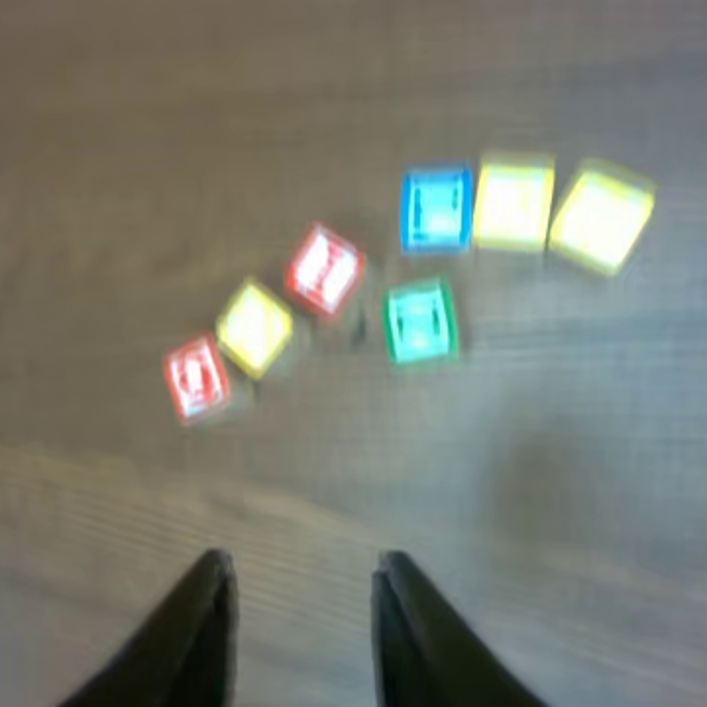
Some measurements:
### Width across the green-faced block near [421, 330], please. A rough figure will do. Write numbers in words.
Three centimetres

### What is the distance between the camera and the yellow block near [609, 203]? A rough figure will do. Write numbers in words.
Twenty-five centimetres

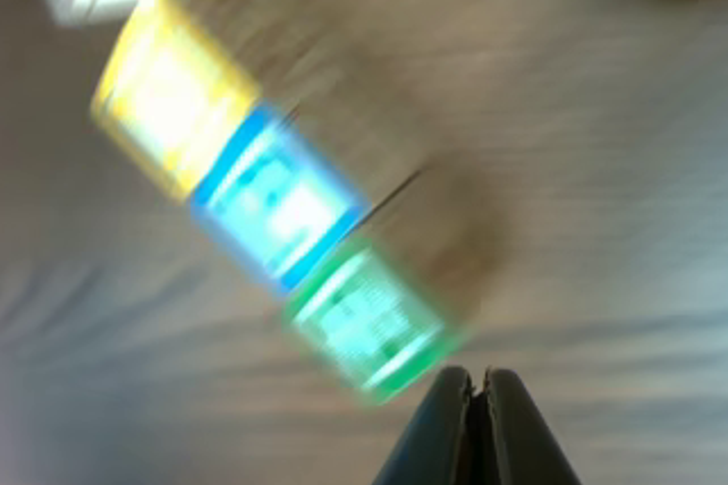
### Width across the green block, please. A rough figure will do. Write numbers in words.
Three centimetres

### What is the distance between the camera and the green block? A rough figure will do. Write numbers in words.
Fifteen centimetres

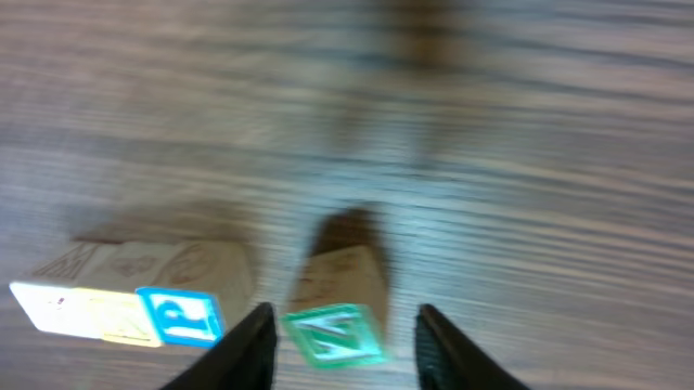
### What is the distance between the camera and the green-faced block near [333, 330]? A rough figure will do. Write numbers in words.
Eleven centimetres

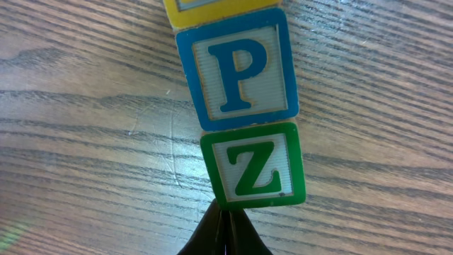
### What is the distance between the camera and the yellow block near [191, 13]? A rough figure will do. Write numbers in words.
Six centimetres

